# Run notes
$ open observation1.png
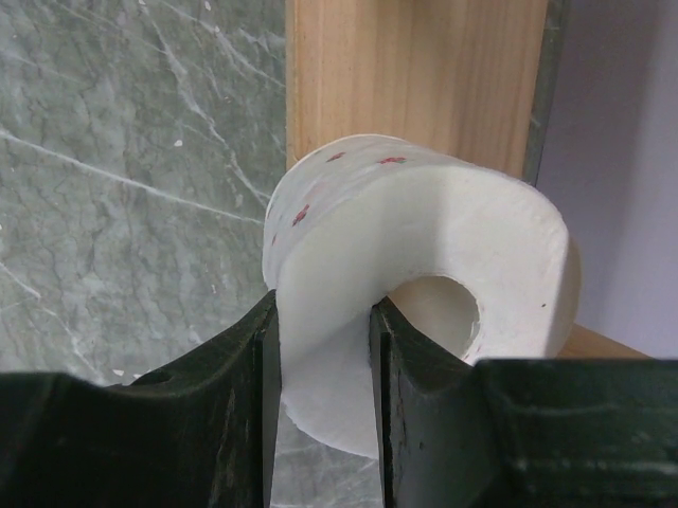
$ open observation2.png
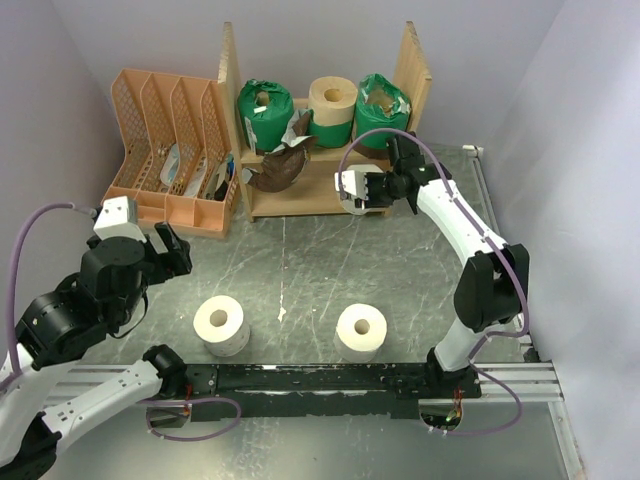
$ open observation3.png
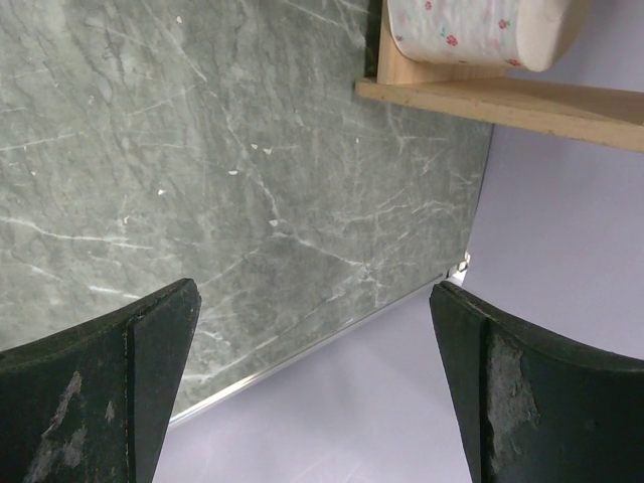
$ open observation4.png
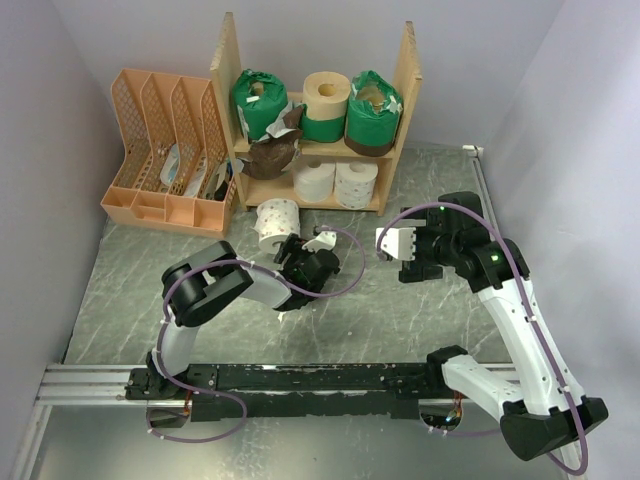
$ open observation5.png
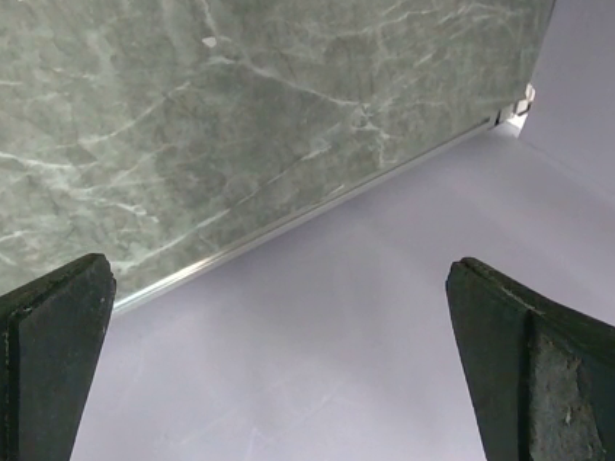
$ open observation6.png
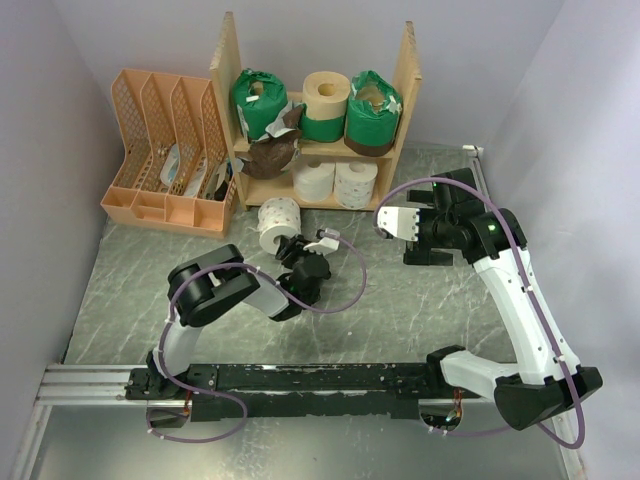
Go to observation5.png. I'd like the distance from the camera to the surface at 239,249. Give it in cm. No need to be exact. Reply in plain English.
The surface at 239,249 sits about 55 cm away.

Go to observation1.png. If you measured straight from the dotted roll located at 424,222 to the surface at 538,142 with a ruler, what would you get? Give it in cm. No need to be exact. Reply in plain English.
About 38 cm.

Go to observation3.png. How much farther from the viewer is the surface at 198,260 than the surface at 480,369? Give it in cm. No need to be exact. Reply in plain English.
Around 28 cm, I think.

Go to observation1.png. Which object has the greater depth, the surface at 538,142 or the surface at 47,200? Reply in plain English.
The surface at 538,142 lies farther out.

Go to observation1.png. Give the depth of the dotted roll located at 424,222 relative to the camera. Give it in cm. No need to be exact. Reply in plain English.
Maybe 12 cm.

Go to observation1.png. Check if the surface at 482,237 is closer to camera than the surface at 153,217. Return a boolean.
True

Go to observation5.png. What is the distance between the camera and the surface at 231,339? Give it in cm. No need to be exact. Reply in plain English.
Roughly 52 cm from the viewpoint.

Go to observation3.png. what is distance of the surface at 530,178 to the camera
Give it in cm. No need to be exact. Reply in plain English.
The depth is 61 cm.

